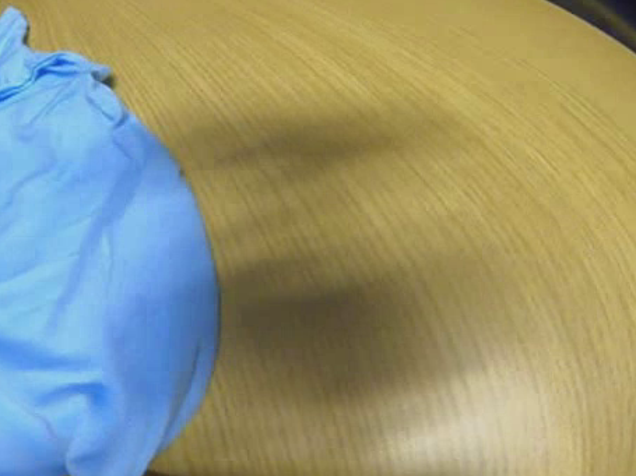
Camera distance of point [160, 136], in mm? About 216 mm.
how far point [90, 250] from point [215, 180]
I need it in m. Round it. Approximately 0.07 m.
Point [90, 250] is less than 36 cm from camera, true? Yes
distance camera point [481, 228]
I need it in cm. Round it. Looks like 18 cm.
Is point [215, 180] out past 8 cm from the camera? Yes
